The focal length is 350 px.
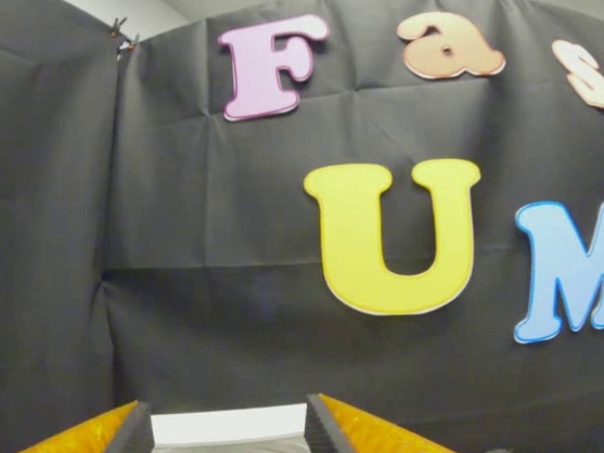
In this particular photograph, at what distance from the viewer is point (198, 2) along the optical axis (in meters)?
2.196

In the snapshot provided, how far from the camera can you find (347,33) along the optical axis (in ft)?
2.592

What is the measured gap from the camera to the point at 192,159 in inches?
32.12

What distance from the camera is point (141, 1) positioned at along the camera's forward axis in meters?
1.846

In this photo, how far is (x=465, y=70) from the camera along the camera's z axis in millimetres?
687

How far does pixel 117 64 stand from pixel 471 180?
111.5 cm

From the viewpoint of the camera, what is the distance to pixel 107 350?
75.3cm

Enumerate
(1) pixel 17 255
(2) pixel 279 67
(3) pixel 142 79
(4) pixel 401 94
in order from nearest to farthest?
(1) pixel 17 255 → (4) pixel 401 94 → (2) pixel 279 67 → (3) pixel 142 79

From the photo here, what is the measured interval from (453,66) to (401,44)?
0.146 meters

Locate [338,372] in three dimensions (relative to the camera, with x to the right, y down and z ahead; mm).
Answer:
(91, 343, 670)

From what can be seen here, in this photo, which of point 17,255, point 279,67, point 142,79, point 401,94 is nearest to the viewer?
point 17,255

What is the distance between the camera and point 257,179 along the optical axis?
772mm

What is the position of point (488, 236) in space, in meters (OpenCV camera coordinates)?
(0.393, 0.017, 0.647)

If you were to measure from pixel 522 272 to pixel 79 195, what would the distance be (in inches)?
41.88

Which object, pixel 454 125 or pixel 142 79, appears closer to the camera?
pixel 454 125

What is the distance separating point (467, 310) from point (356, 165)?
0.412m

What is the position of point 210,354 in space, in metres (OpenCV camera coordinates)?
(-0.199, 0.335, 0.721)

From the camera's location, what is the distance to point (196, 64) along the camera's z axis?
877 mm

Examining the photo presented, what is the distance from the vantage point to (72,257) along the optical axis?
702 millimetres

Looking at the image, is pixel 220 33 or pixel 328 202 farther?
pixel 220 33

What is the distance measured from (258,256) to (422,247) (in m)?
0.350

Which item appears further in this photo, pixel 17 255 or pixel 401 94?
pixel 401 94

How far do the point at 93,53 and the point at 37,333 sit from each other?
950 mm
